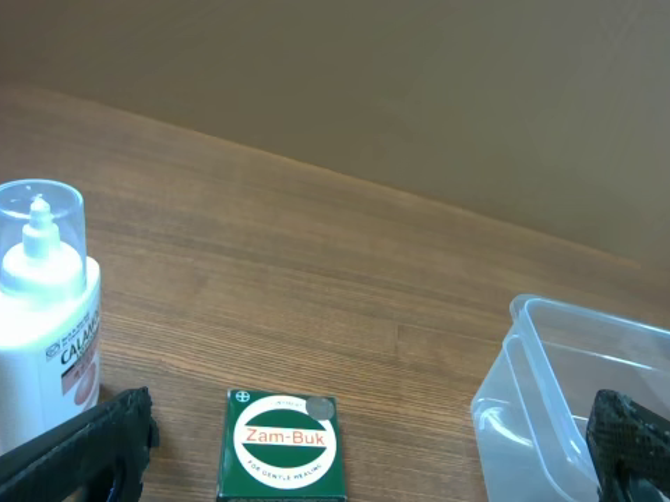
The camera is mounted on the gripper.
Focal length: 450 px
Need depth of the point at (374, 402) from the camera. 315 millimeters
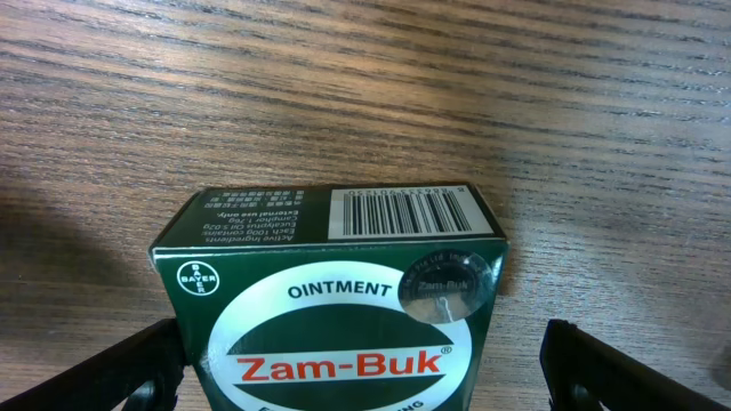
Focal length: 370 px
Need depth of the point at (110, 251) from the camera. 96 millimeters
